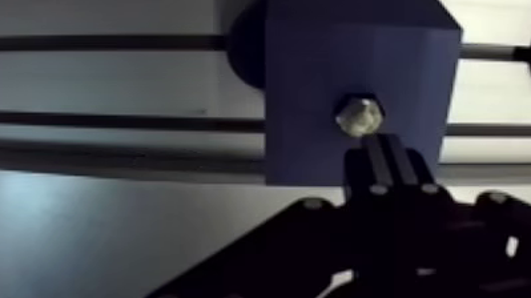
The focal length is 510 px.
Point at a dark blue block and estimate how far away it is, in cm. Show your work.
Location: (362, 32)
Opposite edges: (265, 79), (453, 79)
Size in the image = 453 - 265 = 188 px
Actual size ≈ 7.3 cm
Depth = focal length · actual size / size in the image = 510 · 7.3 / 188 = 19.8 cm
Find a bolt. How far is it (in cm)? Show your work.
Location: (359, 115)
Opposite edges: (344, 132), (376, 100)
Size in the image = √((376 - 344)² + (132 - 100)²) = 45 px
Actual size ≈ 1.8 cm
Depth = focal length · actual size / size in the image = 510 · 1.8 / 45 = 20.4 cm
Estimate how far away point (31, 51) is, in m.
0.263
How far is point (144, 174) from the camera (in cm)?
29.2
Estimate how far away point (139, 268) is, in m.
0.330
